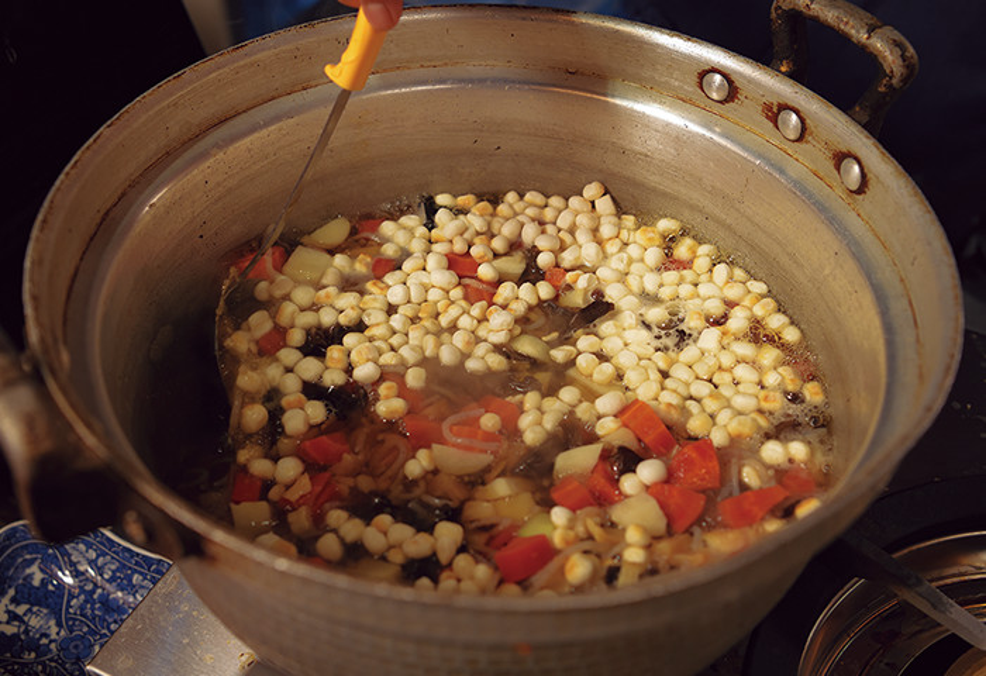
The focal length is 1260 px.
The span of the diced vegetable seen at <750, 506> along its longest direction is 3 centimeters.
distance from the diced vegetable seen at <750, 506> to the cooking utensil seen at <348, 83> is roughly 24 centimeters
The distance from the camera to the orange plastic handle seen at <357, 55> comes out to 52 centimeters.
